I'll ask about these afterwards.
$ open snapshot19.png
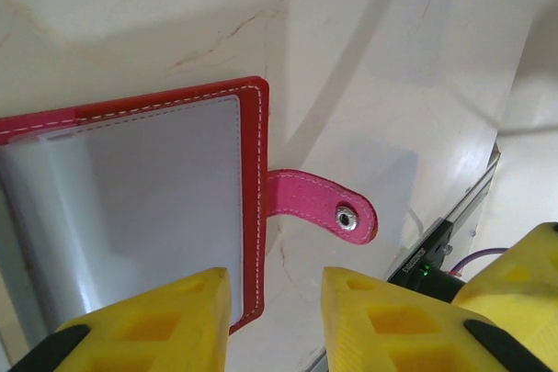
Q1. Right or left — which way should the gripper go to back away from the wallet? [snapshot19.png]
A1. right

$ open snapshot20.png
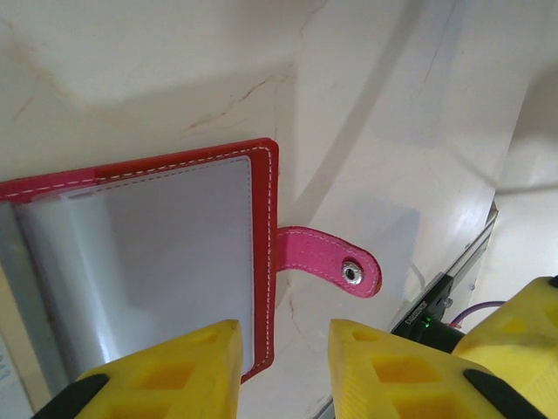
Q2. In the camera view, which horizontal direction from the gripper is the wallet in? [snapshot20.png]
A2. left

